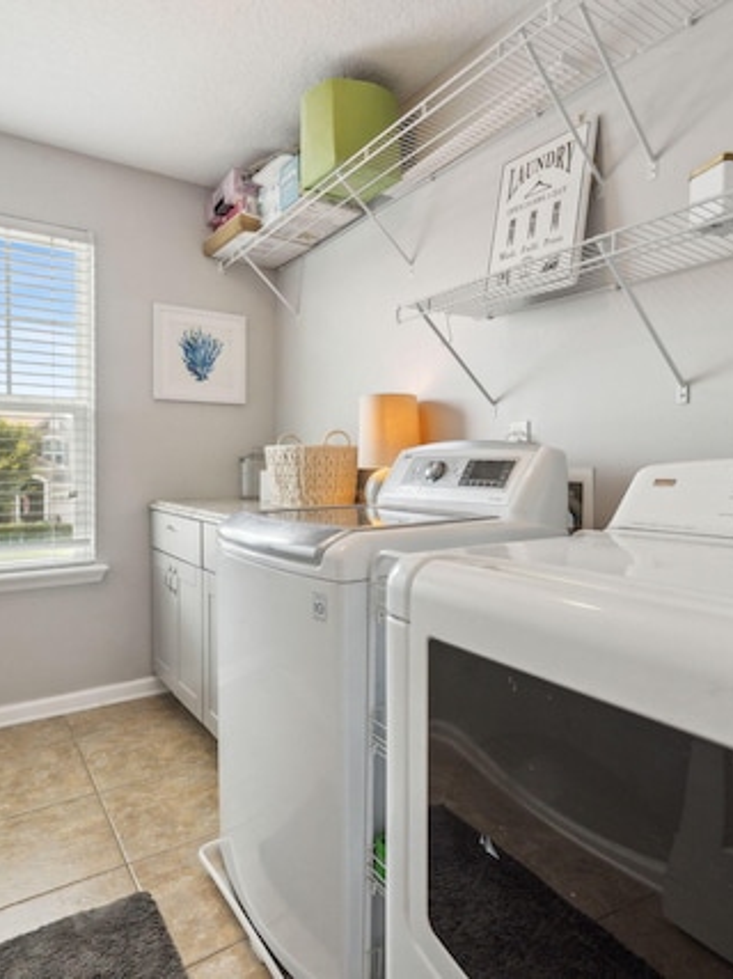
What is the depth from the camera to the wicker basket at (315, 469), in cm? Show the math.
Opposite edges: (262, 471), (357, 471)
Physical size across the line of sight ≈ 32.5 cm
Apparent size = 357 − 262 = 95 px
Focal length ≈ 630 px
Distance from the camera = focal length × physical size / apparent size = 630 × 32.5 / 95 = 215.5 cm
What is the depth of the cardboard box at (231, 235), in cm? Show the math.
Opposite edges: (205, 256), (258, 217)
Physical size across the line of sight ≈ 28.8 cm
Apparent size = √((258 − 205)² + (256 − 217)²) = 66 px
Distance from the camera = focal length × physical size / apparent size = 630 × 28.8 / 66 = 274.9 cm
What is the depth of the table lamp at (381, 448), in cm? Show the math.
Opposite edges: (368, 394), (367, 500)
Physical size across the line of sight ≈ 35.9 cm
Apparent size = √((368 − 367)² + (500 − 394)²) = 106 px
Distance from the camera = focal length × physical size / apparent size = 630 × 35.9 / 106 = 213.4 cm
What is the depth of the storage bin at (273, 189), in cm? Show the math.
Opposite edges: (276, 156), (275, 220)
Physical size across the line of sight ≈ 25.6 cm
Apparent size = √((276 − 275)² + (220 − 156)²) = 64 px
Distance from the camera = focal length × physical size / apparent size = 630 × 25.6 / 64 = 252.0 cm
